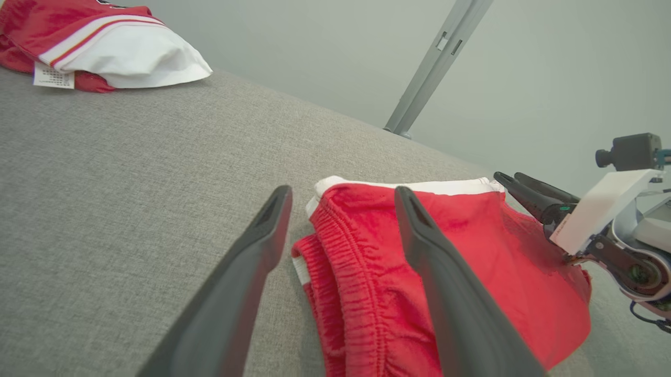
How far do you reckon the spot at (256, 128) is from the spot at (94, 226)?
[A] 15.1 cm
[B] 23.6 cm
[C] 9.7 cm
[A]
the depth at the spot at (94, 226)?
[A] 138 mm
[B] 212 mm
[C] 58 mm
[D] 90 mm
[A]
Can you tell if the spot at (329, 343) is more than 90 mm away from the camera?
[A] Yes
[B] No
[A]
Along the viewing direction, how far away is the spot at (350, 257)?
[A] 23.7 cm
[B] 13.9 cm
[B]
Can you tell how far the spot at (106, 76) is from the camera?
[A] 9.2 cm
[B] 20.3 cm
[B]
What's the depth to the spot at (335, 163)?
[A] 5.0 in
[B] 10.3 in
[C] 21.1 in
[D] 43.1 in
[B]
